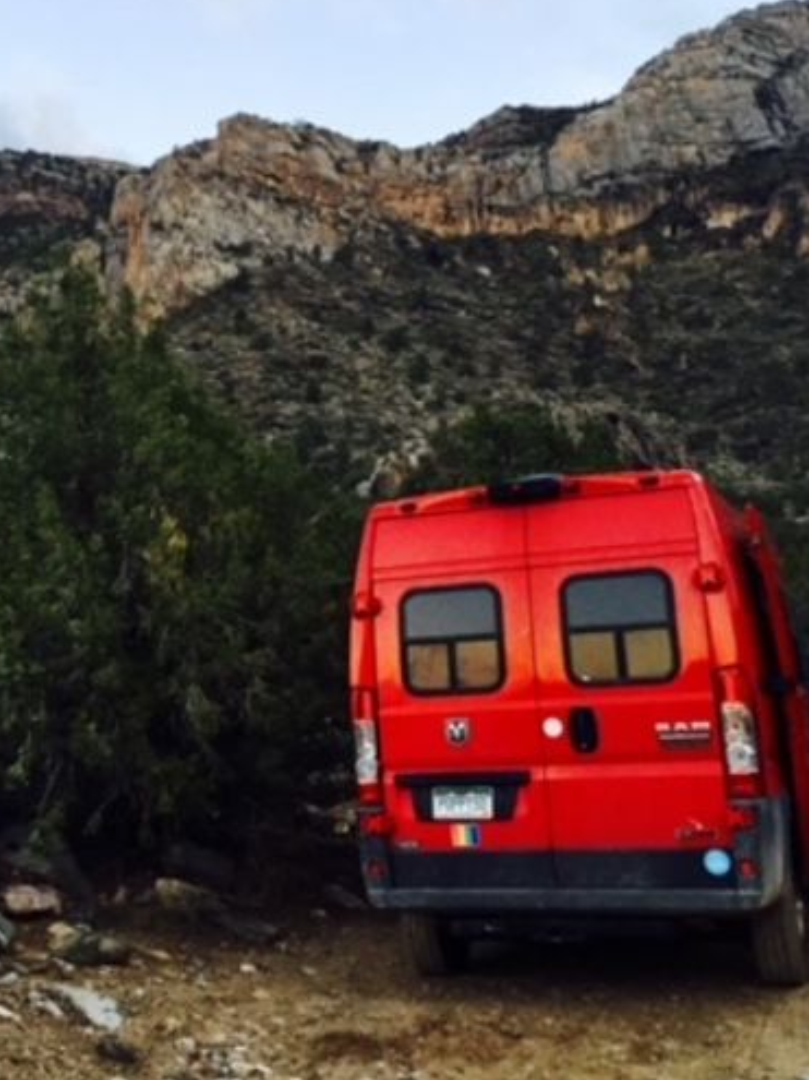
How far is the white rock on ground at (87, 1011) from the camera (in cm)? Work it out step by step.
Opposite edges: (50, 987), (125, 1024)
True size ≈ 38.9 cm
Size in pixels = √((125 − 50)² + (1024 − 987)²) = 84 px
Focal length ≈ 1300 px
Distance from the camera = focal length × true size ÷ size in pixels = 1300 × 38.9 ÷ 84 = 602.0 cm
